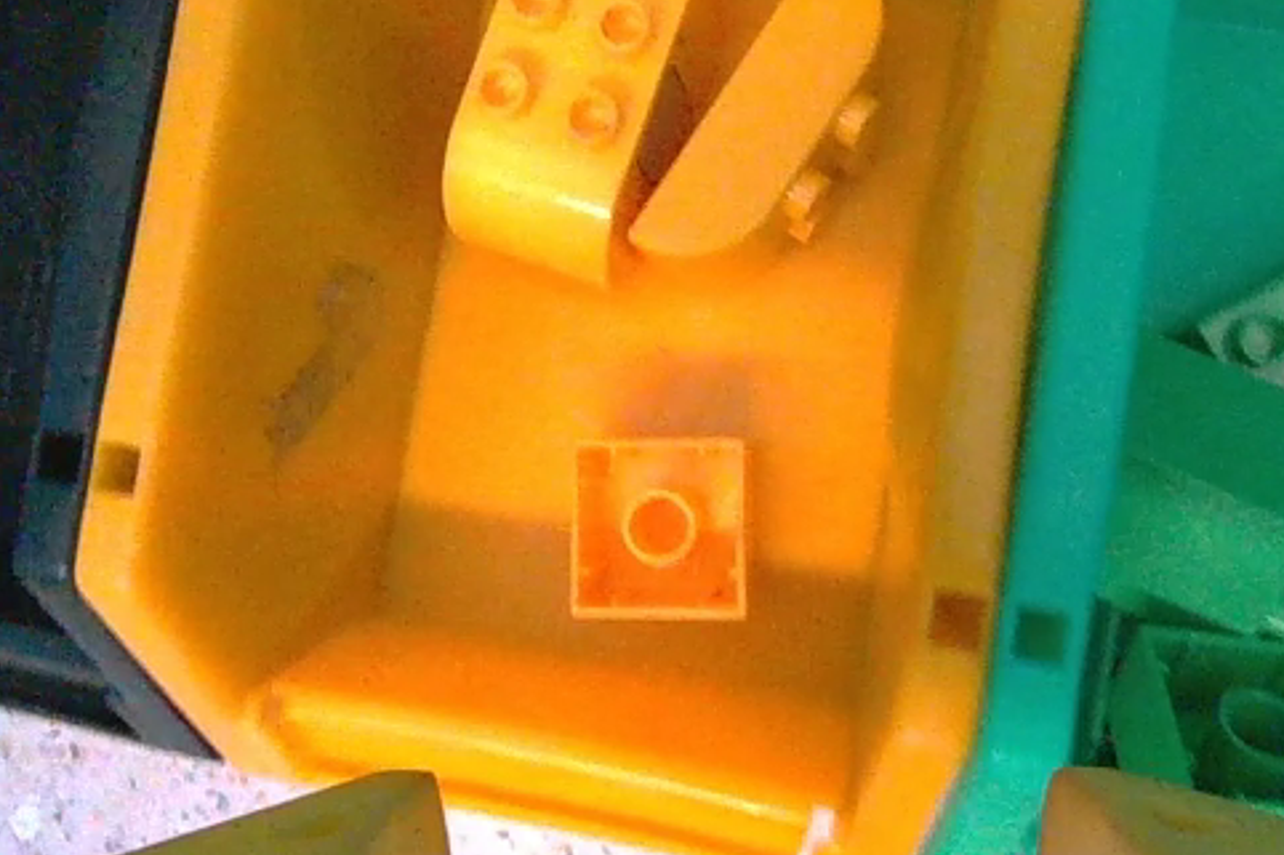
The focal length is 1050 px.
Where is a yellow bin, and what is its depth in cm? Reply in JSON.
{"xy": [352, 406], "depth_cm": 19.0}
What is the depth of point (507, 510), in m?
0.213
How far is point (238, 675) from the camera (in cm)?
16.7
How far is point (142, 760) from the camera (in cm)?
22.6
